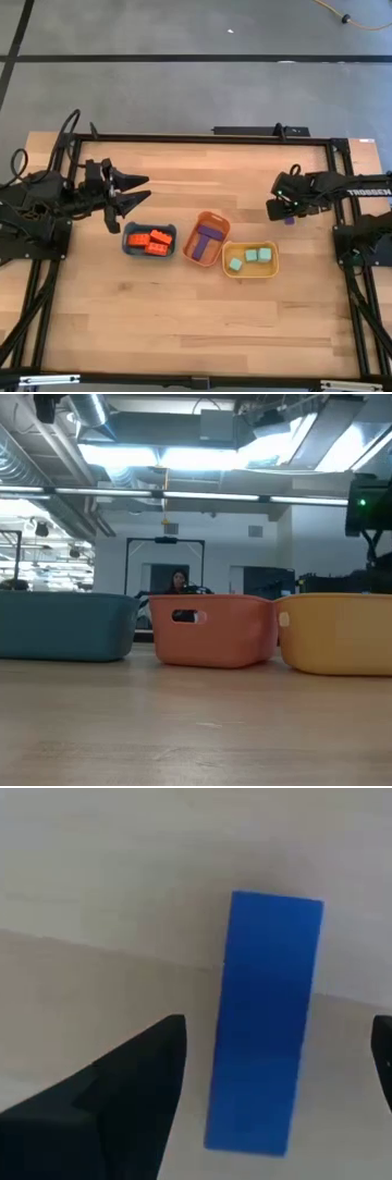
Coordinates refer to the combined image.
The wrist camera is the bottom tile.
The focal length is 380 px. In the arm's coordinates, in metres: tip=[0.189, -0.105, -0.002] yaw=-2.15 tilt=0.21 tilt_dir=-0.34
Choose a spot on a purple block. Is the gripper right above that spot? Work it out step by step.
Purple block: at (263, 1021)
Spot straight below the gripper: (285, 1027)
Gap right in the picture ≈ -0.006 m
Gap up in the picture ≈ 0.006 m
Picture right, in the arm's axes = (cos(yaw), sin(yaw)) = (cos(-2.15), sin(-2.15)) = (-0.547, -0.837)
Picture up, in the arm's axes = (-sin(yaw), cos(yaw)) = (0.837, -0.547)
Move = gap right × picture right + gap up × picture up = -0.006 × (-0.547, -0.837) + 0.006 × (0.837, -0.547) = (0.008, 0.002) m
Target = tip + move = (0.189, -0.105) + (0.008, 0.002) = (0.197, -0.103) m
Distance to move = √(0.008² + 0.002²) = 0.008 m
Lined up (within 0.02 m)? 0.008 < 0.02, so yes
